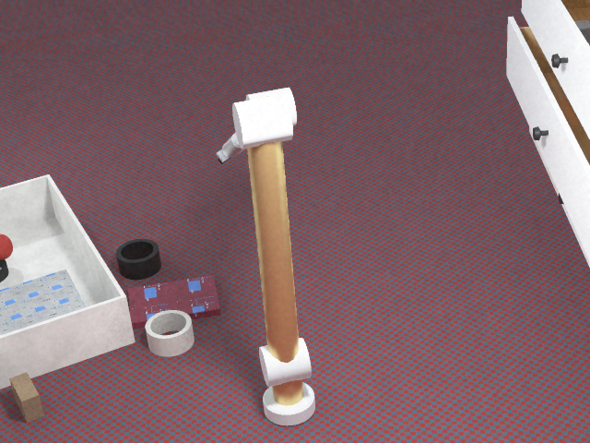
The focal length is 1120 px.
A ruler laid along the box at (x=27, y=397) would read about 9 cm.
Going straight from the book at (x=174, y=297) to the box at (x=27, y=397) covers 43 cm.
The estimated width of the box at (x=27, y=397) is 5 cm.
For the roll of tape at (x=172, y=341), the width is 9 cm.
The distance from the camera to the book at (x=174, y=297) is 248 cm.
